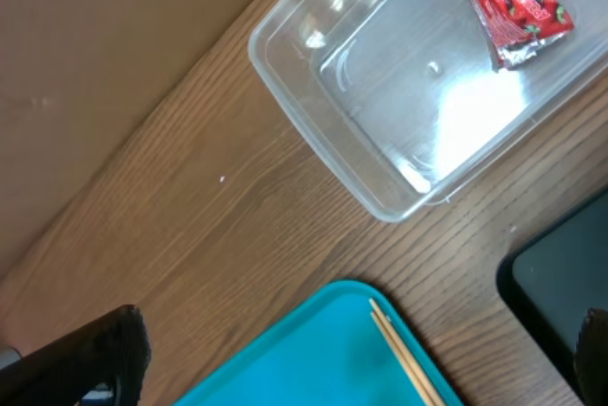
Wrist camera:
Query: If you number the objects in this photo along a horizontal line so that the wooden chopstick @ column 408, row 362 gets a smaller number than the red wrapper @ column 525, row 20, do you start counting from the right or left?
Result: left
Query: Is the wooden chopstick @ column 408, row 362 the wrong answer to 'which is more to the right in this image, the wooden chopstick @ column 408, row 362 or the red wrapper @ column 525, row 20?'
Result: yes
